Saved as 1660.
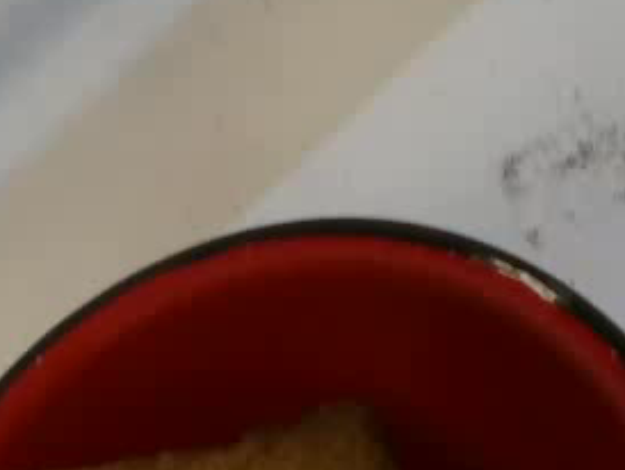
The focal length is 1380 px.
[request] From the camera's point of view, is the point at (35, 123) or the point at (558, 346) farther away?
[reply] point at (35, 123)
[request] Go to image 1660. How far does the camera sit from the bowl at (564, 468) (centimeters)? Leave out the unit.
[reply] 23.2
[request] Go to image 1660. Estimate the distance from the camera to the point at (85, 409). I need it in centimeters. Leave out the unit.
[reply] 26.0
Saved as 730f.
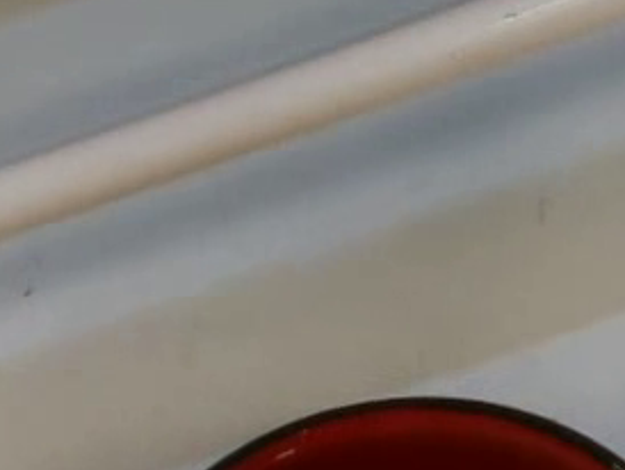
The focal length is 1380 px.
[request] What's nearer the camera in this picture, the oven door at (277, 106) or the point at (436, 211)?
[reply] oven door at (277, 106)
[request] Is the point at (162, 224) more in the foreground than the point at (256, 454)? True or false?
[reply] False
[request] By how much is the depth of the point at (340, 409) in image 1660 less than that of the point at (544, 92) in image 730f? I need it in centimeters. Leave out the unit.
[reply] 19.7
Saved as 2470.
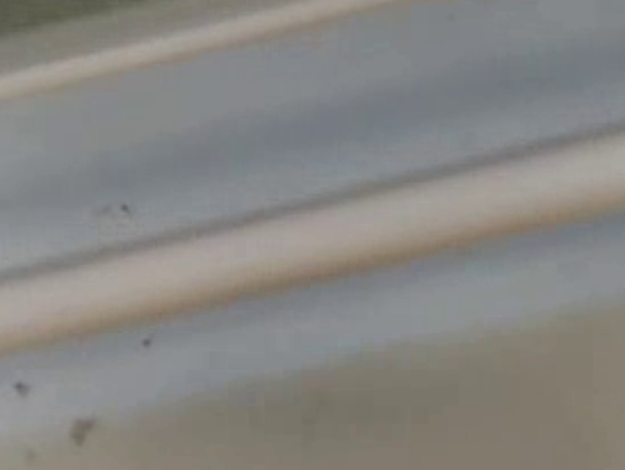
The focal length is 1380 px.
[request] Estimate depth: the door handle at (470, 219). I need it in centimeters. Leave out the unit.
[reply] 28.0
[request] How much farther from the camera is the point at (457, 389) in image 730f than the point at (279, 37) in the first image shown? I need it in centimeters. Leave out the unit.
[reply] 5.4
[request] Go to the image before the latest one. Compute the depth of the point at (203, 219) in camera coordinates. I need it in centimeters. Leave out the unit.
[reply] 46.6
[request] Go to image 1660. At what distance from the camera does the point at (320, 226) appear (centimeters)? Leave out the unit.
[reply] 24.4
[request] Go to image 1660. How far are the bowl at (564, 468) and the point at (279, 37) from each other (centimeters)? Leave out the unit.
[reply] 15.2
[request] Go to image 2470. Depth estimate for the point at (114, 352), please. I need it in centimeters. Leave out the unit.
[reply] 43.9
